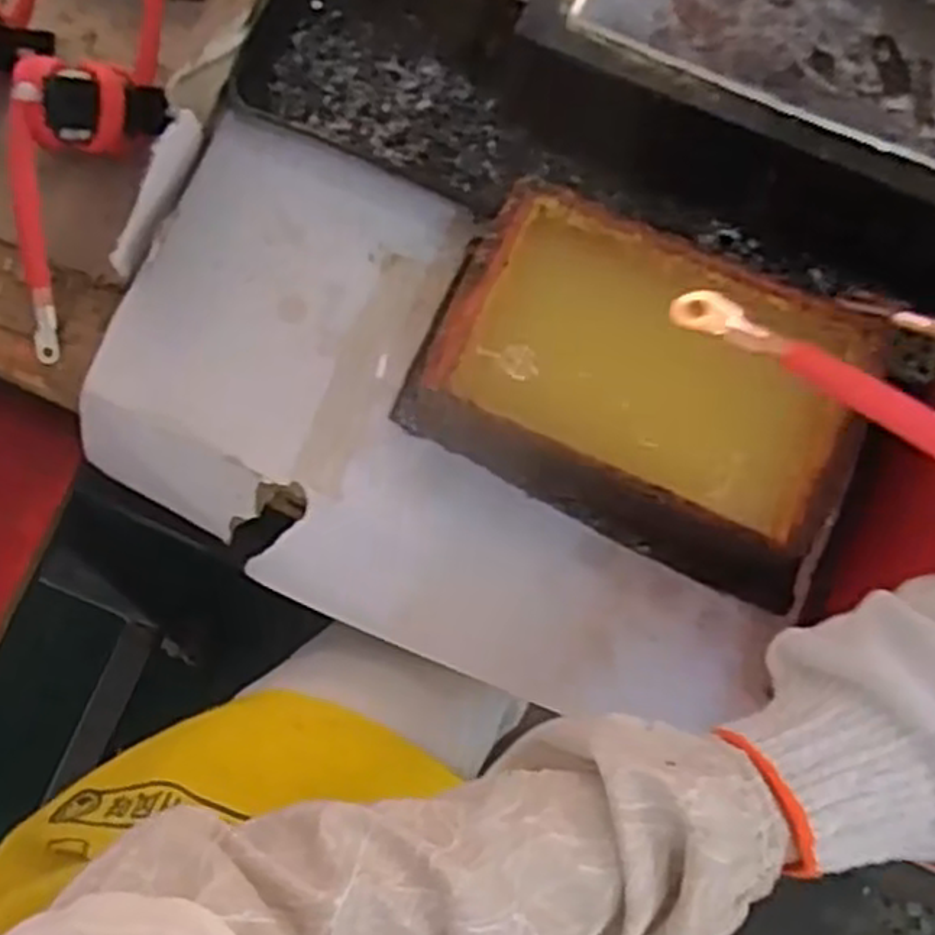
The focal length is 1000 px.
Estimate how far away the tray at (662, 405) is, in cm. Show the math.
Opposite edges: (438, 310), (846, 484)
True size: about 23.0 cm
Size in the image = sqrt((846 - 438)^2 + (484 - 310)^2) = 444 px
Depth = focal length * true size / size in the image = 1000 * 23.0 / 444 = 51.8 cm
